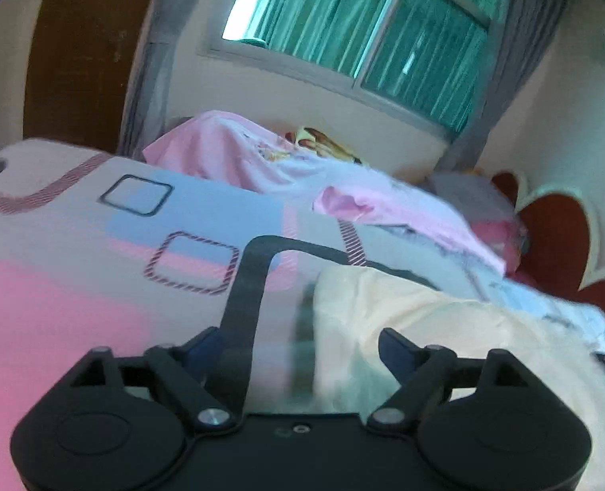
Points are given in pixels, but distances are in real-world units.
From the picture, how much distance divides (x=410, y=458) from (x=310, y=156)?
0.788 meters

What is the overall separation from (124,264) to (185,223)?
0.090m

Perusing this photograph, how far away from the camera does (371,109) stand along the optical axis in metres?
1.621

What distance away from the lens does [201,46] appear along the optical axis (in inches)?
50.74

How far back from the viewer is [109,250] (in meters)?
0.222

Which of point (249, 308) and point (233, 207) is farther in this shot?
point (233, 207)

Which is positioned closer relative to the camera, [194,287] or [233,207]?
[194,287]

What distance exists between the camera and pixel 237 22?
1305 millimetres

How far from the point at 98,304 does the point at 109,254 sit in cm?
5.6

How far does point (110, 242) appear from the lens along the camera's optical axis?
0.230 m

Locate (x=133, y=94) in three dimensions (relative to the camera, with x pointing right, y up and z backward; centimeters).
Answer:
(-92.3, 84.2, -128.7)

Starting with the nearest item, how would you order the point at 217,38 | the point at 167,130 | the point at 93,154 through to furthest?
the point at 93,154, the point at 217,38, the point at 167,130

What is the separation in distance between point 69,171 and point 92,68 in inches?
61.99

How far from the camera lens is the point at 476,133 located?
1.629 m

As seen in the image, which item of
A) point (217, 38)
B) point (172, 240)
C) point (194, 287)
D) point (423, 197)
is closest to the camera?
point (194, 287)

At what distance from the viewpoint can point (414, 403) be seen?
0.064 meters

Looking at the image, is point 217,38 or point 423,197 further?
point 217,38

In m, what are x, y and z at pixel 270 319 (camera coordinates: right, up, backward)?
(-0.026, -0.060, -0.236)

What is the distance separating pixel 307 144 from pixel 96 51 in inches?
53.90

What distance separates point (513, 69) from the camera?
1.337 m

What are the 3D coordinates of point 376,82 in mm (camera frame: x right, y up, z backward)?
(442, 987, -1560)

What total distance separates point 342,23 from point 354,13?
0.104 metres

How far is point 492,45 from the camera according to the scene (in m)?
1.276
